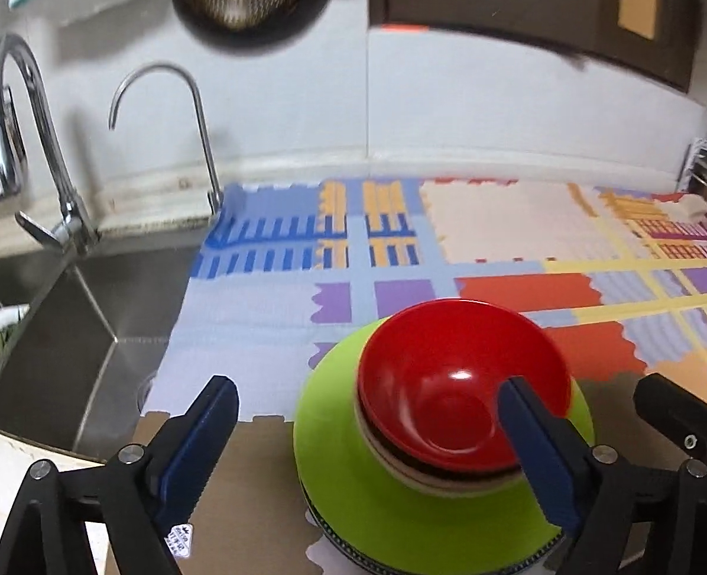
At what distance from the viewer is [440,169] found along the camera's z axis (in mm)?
538

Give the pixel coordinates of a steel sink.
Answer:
(47, 329)

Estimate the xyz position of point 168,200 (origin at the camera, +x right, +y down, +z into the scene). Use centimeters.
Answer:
(-30.8, -14.2, 53.5)

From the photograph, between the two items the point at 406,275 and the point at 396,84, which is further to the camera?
the point at 396,84

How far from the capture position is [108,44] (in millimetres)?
362

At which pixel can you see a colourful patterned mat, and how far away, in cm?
(490, 258), 40.6 cm

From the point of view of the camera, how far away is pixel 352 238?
1.451ft

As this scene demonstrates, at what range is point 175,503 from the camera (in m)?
0.064

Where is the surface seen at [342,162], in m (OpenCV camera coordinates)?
(-0.018, -0.190, 0.529)

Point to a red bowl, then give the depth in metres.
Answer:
[455,388], 0.228 metres

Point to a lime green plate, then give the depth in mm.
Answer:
(337,448), 222 mm

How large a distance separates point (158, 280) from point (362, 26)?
475 millimetres

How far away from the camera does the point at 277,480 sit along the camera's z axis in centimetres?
22.4

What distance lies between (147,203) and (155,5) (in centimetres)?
32.8

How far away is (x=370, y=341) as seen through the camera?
0.674ft

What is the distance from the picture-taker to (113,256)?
1.552ft

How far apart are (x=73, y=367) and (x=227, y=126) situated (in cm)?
45.8

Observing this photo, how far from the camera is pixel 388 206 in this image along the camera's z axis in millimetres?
497

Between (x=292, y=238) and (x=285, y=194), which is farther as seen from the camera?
(x=285, y=194)

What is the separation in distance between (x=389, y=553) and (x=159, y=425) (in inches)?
8.10

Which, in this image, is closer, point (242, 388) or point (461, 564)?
point (461, 564)
